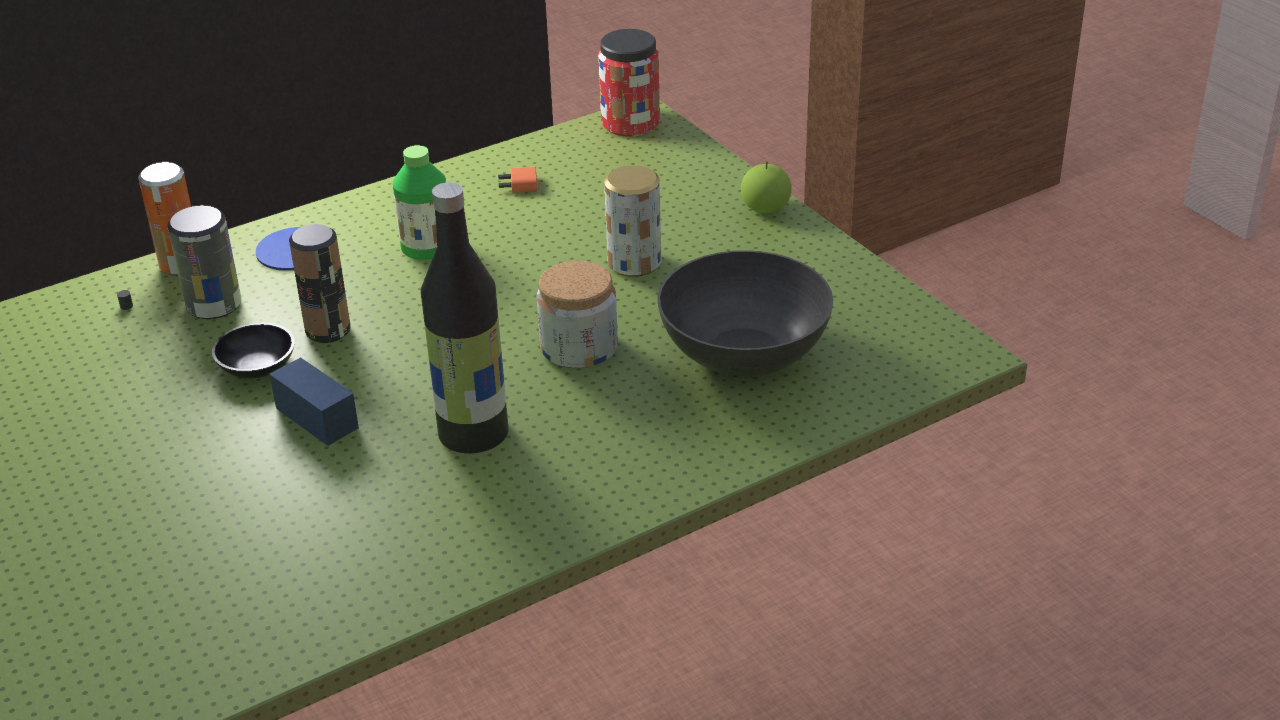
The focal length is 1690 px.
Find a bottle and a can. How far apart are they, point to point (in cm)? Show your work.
Bottle: pixel (416, 203), depth: about 205.0 cm
Can: pixel (633, 220), depth: about 200.4 cm
Difference across the image: about 26.5 cm
Depth difference = 205.0 - 200.4 = 4.6 cm
Distance = sqrt(difference across the image^2 + depth difference^2) = sqrt(26.5^2 + 4.6^2) = 26.9 cm
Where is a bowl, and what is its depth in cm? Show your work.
Position in the image: (253, 350)
Edges: (212, 351), (292, 351)
Apparent size = 292 - 212 = 80 px
True size: about 8.9 cm
Depth = focal length * true size / apparent size = 1690 * 8.9 / 80 = 188.0 cm
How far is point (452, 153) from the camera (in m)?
2.704
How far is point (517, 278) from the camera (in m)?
2.059
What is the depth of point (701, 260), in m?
1.952
